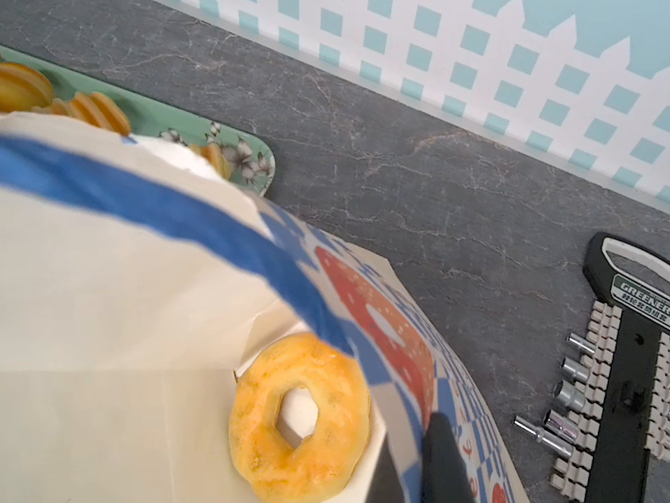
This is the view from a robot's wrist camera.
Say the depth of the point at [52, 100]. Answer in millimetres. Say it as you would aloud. five hundred sixteen millimetres
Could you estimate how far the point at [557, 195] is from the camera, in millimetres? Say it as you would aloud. five hundred eleven millimetres
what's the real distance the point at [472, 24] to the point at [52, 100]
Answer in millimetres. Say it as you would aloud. four hundred forty-two millimetres
